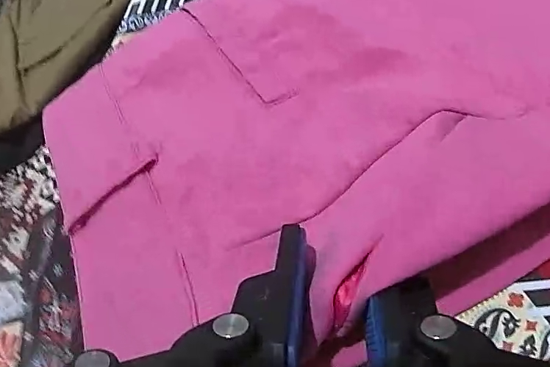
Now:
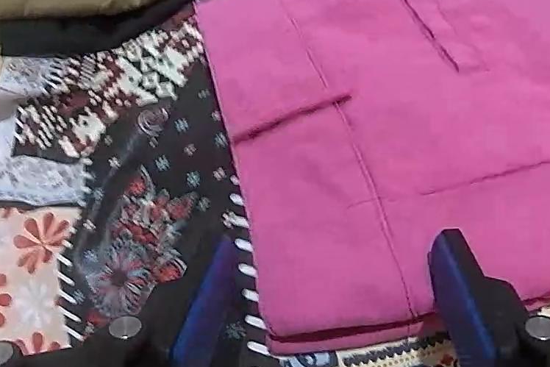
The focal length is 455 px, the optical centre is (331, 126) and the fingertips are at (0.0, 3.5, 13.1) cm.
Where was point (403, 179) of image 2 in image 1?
[209, 236]
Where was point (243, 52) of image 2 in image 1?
[76, 143]
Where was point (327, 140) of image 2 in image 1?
[139, 212]
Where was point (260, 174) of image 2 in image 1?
[90, 262]
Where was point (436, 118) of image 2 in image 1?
[242, 161]
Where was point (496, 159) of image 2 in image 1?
[303, 190]
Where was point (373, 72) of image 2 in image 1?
[183, 128]
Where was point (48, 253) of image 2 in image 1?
out of view
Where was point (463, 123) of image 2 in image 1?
[270, 159]
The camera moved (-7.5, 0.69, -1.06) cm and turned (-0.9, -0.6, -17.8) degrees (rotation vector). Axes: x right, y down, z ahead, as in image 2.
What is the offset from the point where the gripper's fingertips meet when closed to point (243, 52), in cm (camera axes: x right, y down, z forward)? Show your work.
In image 1: (76, 143)
Lens distortion: too large to triangulate
Depth: about 19.9 cm
Right of the camera: about -4.0 cm
Down from the camera: about -3.3 cm
From the fingertips = (right, down, depth) - fingertips = (-4.0, -3.3, 19.9) - (0.0, 3.5, 13.1) = (-4.0, -6.8, 6.8) cm
Between the fingers? no
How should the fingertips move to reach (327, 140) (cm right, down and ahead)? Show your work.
In image 1: (139, 212)
Lens distortion: too large to triangulate
Depth: about 16.7 cm
Right of the camera = (x - centre x) * depth / focal length = (327 - 331) * 16.7 / 455 = -0.1 cm
Down from the camera = (y - centre y) * depth / focal length = (140 - 126) * 16.7 / 455 = 0.5 cm
From the fingertips = (right, down, depth) - fingertips = (-0.1, 0.5, 16.7) - (0.0, 3.5, 13.1) = (-0.1, -3.0, 3.6) cm
Between the fingers? no
